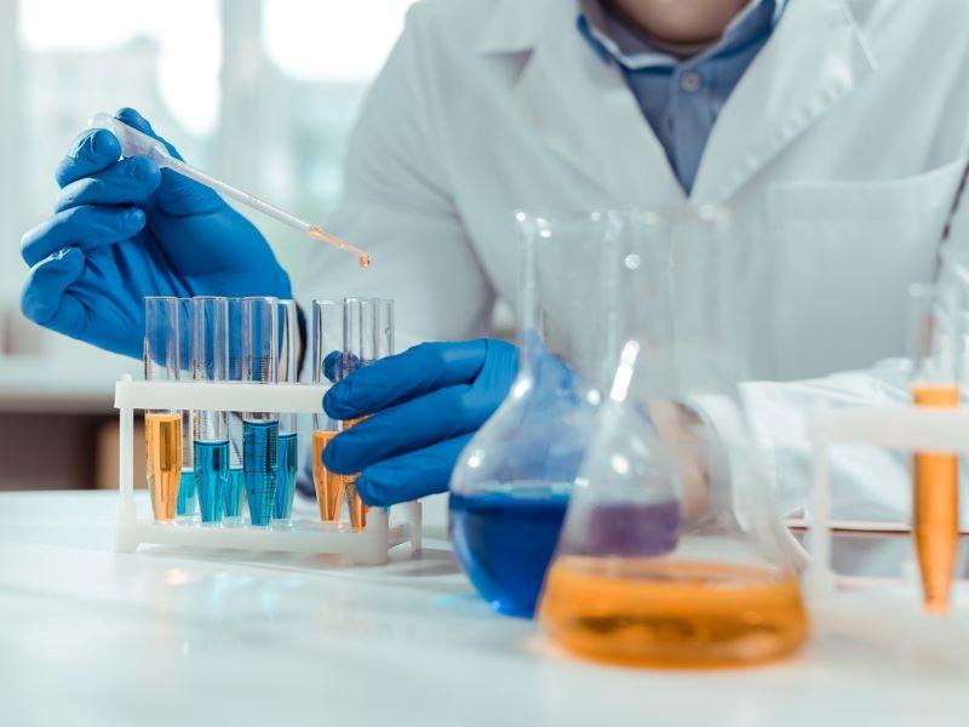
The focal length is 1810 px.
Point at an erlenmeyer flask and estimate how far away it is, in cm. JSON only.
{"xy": [674, 481], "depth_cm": 56.7}
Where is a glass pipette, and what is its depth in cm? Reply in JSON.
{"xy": [177, 165], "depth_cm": 86.6}
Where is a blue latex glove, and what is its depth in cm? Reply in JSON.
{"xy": [135, 245], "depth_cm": 96.6}
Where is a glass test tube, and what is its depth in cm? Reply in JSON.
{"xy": [934, 464], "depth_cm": 57.3}
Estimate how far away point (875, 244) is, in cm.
120.3
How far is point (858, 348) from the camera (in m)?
1.21
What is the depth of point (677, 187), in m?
1.19
